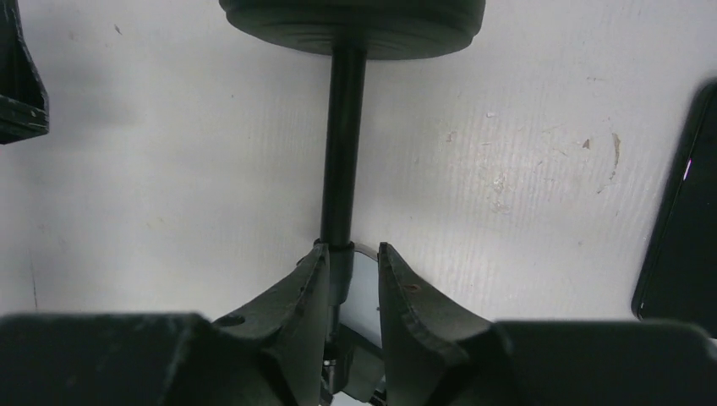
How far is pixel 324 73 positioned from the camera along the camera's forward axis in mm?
226

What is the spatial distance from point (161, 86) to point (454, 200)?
0.207 metres

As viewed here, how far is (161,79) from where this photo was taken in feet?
0.803

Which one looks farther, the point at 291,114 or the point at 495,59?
the point at 291,114

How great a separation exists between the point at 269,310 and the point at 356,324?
190 millimetres

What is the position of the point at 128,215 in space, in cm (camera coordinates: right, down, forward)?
(-16.3, 0.8, 27.1)

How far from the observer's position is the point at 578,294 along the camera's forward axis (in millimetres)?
229

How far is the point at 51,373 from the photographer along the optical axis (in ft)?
0.102

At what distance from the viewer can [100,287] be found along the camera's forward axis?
0.289 metres

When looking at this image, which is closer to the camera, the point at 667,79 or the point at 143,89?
the point at 667,79

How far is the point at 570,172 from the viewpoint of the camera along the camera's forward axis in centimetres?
21.5

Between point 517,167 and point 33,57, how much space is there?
1.090 feet

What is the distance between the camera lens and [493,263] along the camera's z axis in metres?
0.234

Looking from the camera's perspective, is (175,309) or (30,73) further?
(175,309)

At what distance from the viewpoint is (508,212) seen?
0.226 metres

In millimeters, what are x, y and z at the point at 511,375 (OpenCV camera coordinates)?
(14, 14, 30)

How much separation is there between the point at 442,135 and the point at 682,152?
0.136 metres

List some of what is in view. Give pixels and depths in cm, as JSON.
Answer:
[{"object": "black phone", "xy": [684, 229], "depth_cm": 20.5}]
